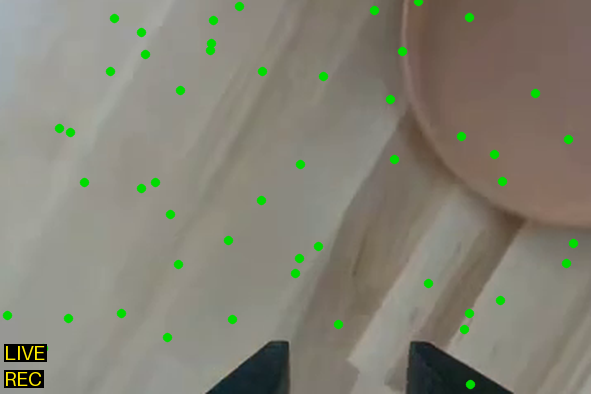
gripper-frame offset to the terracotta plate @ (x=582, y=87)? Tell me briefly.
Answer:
Estimate: 14.0 centimeters right, 5.2 centimeters up and 21.1 centimeters forward.
